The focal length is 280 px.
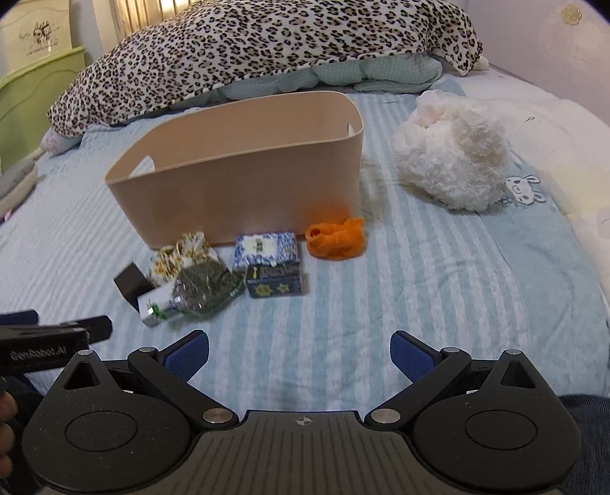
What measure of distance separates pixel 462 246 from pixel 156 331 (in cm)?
34.0

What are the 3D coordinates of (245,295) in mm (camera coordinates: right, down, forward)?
(-57, 27, 274)

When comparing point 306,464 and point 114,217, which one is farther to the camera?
point 114,217

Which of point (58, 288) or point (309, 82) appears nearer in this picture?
point (58, 288)

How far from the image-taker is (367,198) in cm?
35.4

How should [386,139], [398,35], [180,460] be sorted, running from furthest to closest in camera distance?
[398,35]
[386,139]
[180,460]

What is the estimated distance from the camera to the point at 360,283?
10.68 inches

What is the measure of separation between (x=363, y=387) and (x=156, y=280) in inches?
9.12

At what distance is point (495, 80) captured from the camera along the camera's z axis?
575mm

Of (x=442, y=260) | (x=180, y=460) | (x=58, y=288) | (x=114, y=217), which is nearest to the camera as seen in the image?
(x=180, y=460)

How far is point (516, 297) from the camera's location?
0.236 metres

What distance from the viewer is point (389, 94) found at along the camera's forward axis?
712 millimetres

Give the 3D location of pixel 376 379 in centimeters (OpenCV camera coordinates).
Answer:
(5.9, 9.1, 21.7)

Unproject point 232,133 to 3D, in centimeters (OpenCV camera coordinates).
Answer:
(-11.0, -20.8, 39.8)

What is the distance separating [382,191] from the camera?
1.177 feet

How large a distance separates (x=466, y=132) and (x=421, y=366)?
29.1 centimetres

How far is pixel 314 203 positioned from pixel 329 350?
0.142 m

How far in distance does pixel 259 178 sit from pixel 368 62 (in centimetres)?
66.7

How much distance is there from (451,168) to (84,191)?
0.695 metres

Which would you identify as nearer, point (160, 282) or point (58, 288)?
point (160, 282)

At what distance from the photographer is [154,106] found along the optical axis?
731 millimetres

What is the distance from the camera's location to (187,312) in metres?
0.246

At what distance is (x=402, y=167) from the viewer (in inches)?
12.66
